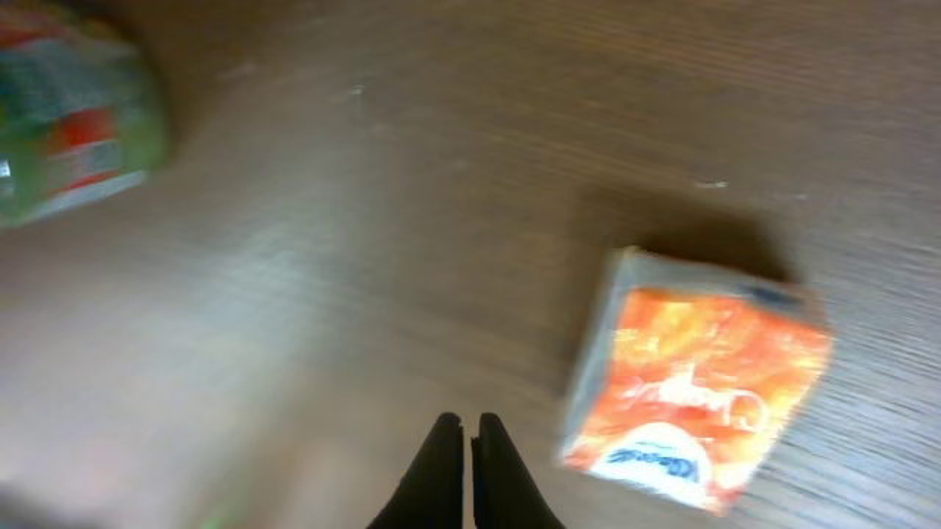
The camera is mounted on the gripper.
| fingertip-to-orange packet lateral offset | 63 millimetres right |
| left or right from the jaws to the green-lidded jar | left |
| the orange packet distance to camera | 123 millimetres |
